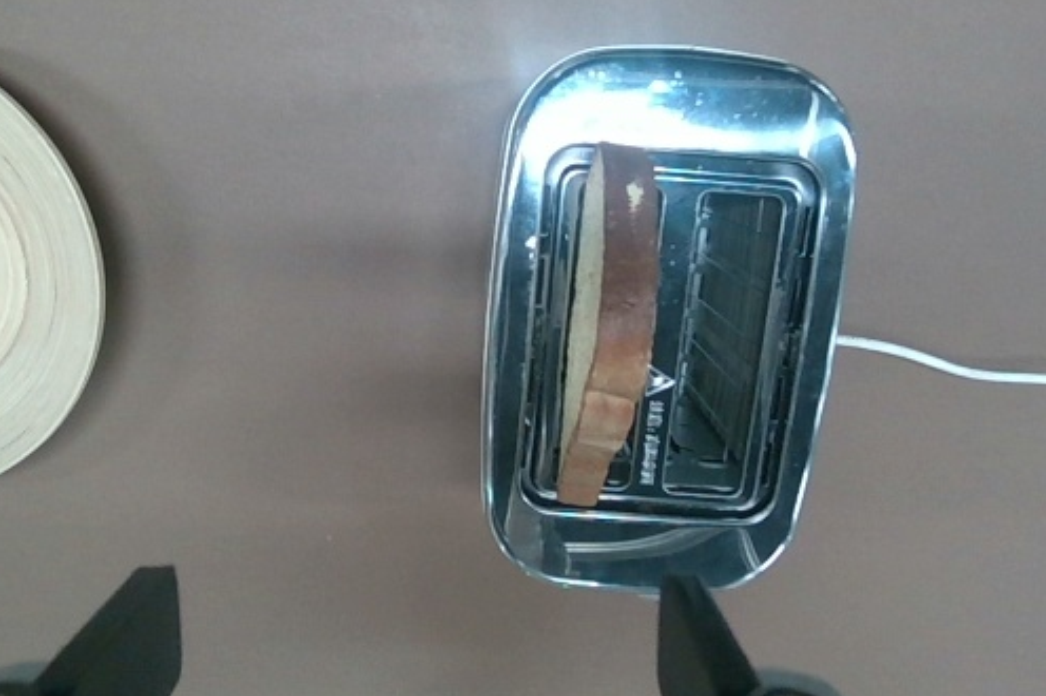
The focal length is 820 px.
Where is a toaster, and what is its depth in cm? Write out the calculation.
Position in the image: (665, 125)
Endpoints: (632, 588), (692, 49)
Apparent size = √((692 − 632)² + (588 − 49)²) = 542 px
True size ≈ 24.6 cm
Depth = focal length × true size / apparent size = 820 × 24.6 / 542 = 37.2 cm
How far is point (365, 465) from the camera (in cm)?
56.9
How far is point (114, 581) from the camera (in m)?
0.589
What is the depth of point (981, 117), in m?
0.520
